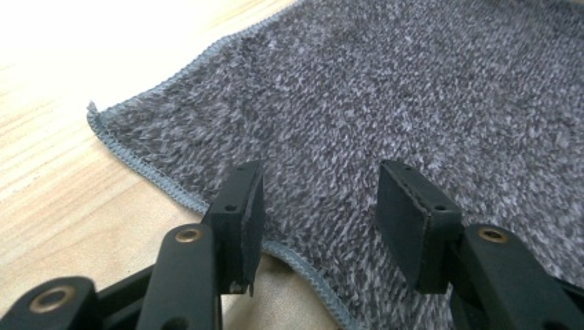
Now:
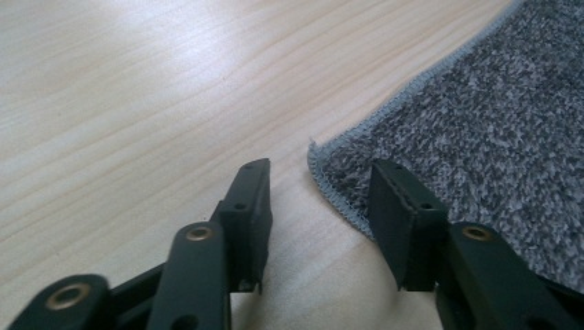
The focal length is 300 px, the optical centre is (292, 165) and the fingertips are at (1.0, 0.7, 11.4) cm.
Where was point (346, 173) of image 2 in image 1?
[131, 128]
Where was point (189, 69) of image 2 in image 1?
out of view
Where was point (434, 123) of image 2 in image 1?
[225, 75]
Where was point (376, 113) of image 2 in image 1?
[174, 74]
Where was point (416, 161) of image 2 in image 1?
[201, 110]
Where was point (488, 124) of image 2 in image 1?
[277, 75]
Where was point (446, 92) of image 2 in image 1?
[241, 51]
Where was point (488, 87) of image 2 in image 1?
[284, 46]
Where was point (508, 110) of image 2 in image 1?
[297, 62]
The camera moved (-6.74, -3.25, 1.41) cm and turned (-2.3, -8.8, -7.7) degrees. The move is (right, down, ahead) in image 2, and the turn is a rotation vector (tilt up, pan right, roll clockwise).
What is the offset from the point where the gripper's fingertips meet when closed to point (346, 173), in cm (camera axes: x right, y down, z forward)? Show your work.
In image 1: (131, 128)
Lens distortion: small
Without the rotation = (131, 128) rotated by (2.3, 8.8, 7.7) degrees = (192, 101)
Parallax in x = 192 − 346 = -154 px
Pixels from centre = 192 − 292 = -100 px
Depth = (focal length × move right − pixels from centre × move ahead) / parallax = (300 × (-6.74) − (-100) × 1.41) / (-154) = (-2022 − (-141)) / (-154) = -1881 / (-154) = 12.2 cm
Right of the camera = (x − centre x) × depth / focal length = (346 − 292) × 12.2 / 300 = 2.2 cm
Down from the camera = (y − centre y) × depth / focal length = (173 − 165) × 12.2 / 300 = 0.3 cm
From the fingertips = (right, down, depth) − fingertips = (2.2, 0.3, 12.2) − (1.0, 0.7, 11.4) = (1.2, -0.4, 0.8) cm
Between the fingers? maybe
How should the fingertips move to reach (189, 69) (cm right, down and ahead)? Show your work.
In image 1: out of view, so can't triangulate
Depth by eye ≈ 15.0 cm
Right of the camera = (x − centre x) × depth / focal length = (189 − 292) × 15.0 / 300 = -5.2 cm
Down from the camera = (y − centre y) × depth / focal length = (69 − 165) × 15.0 / 300 = -4.8 cm
From the fingertips = (right, down, depth) − fingertips = (-5.2, -4.8, 15.0) − (1.0, 0.7, 11.4) = (-6.2, -5.5, 3.6) cm
Between the fingers? no
